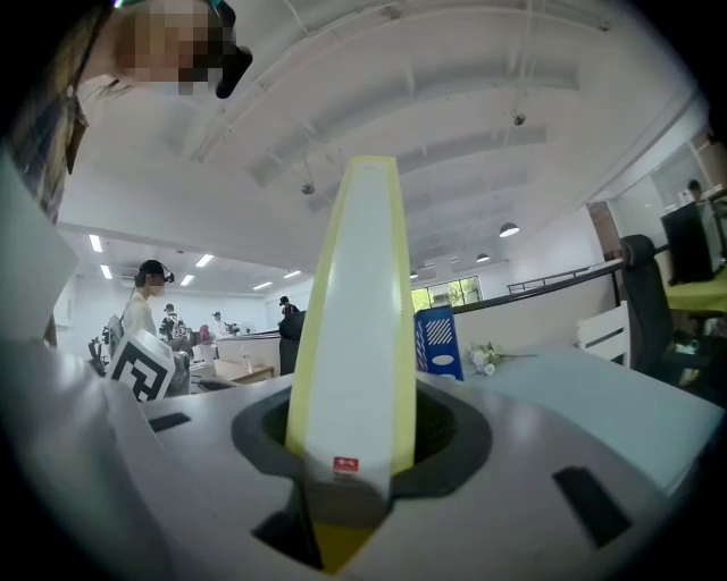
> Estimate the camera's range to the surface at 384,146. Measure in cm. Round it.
246
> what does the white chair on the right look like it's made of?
It looks like painted wood or plastic, but it's hard to be sure from here.
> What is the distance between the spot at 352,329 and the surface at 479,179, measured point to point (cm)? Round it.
460
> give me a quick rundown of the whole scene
A fisheye view of a bright, open office or lab with a white ceiling and hanging lamps. A long white piece with yellow edges sticks up in the middle, with pale tables, chairs and a railing on the right. Several people are around, some in the background on the left and one close to the camera at the upper left.
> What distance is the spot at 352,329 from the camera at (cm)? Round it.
7
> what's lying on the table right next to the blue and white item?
white flowers
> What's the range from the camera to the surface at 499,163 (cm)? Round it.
256
